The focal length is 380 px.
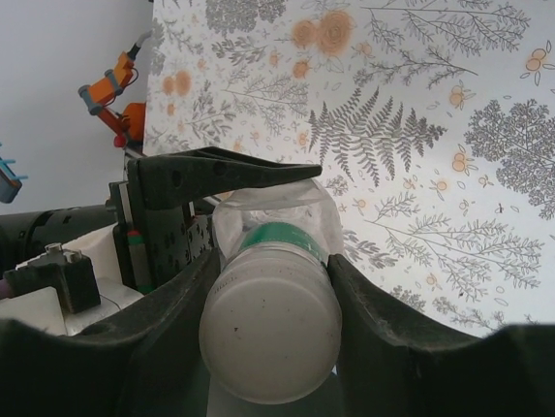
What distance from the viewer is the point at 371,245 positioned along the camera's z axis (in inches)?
16.63

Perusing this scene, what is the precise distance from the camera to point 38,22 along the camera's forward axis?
573 millimetres

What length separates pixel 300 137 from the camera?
1.524 feet

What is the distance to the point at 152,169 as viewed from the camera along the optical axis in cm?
16.2

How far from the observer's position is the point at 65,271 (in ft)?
0.363

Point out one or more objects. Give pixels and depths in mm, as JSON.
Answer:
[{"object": "white cap", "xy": [270, 333], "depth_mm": 103}]

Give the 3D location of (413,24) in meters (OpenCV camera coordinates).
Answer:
(0.128, -0.173, 0.356)

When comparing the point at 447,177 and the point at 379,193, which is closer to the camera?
the point at 447,177

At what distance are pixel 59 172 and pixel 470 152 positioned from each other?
65.9 centimetres

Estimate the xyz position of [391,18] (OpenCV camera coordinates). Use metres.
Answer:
(0.111, -0.184, 0.368)

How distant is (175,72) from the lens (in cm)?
61.2

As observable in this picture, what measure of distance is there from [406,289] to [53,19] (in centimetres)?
64.0

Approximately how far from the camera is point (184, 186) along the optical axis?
0.174m

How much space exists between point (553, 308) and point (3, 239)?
0.394 m

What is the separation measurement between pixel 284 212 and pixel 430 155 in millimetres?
233

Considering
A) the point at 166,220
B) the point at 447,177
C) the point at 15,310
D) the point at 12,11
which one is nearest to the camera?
the point at 15,310

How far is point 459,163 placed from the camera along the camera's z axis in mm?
348

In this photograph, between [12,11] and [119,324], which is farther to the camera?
[12,11]
